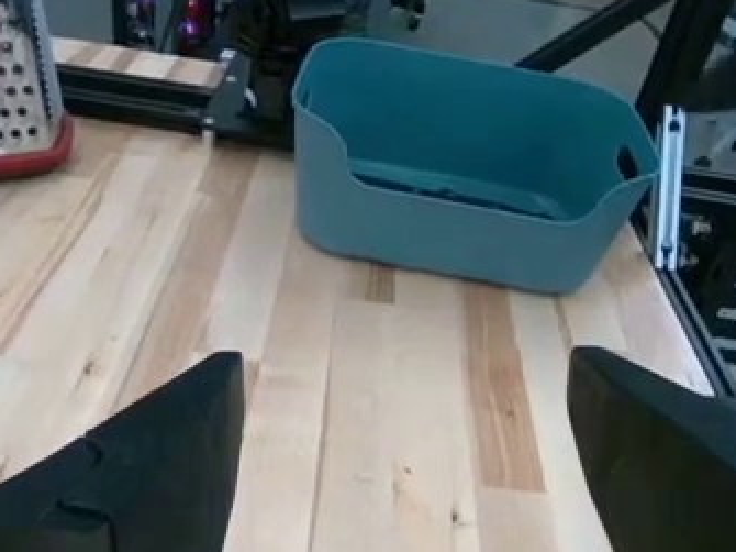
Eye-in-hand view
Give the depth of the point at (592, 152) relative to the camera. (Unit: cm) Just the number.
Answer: 63.1
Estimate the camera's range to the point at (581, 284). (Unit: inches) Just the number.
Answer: 22.7
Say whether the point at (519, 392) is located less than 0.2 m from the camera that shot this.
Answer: Nope
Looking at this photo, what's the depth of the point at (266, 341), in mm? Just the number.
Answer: 484
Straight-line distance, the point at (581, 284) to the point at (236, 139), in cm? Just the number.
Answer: 34.9
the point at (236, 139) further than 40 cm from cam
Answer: Yep
